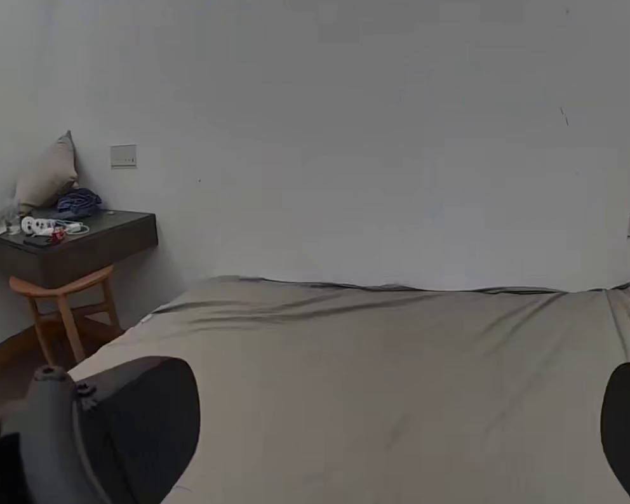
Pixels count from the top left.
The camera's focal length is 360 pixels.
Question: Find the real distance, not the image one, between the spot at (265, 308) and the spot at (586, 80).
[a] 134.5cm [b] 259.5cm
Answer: a

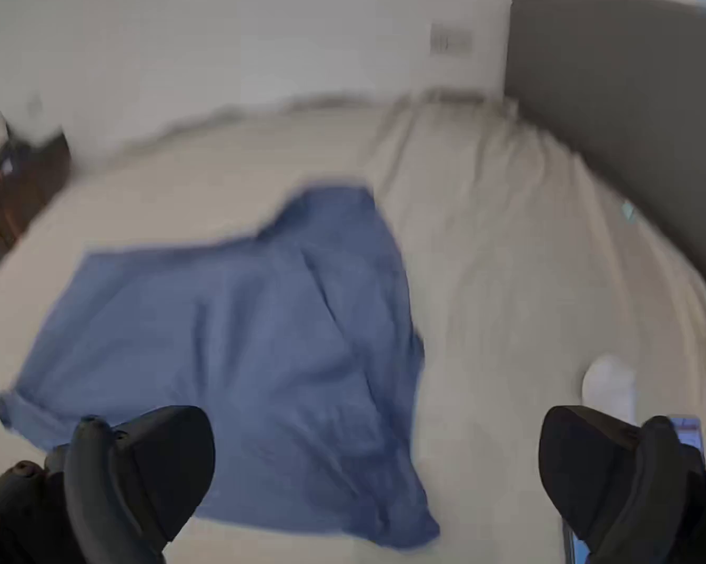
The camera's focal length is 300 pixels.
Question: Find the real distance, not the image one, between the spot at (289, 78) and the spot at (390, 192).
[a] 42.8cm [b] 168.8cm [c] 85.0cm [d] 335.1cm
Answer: c

